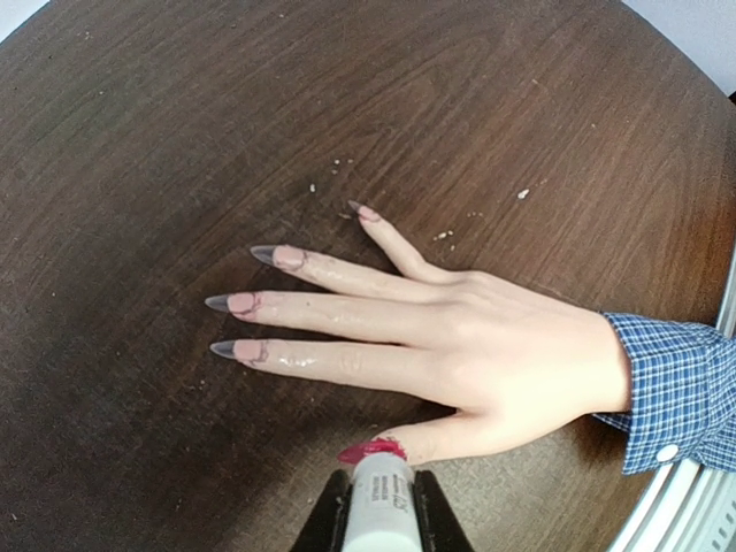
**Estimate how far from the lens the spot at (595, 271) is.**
213 mm

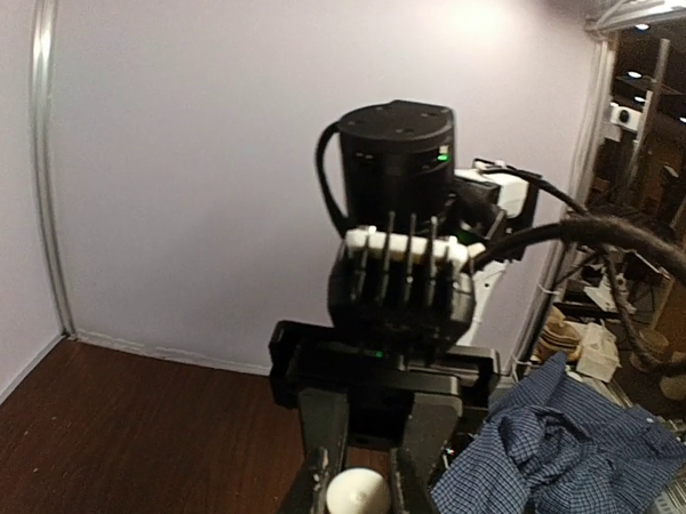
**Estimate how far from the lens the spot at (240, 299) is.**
695 mm

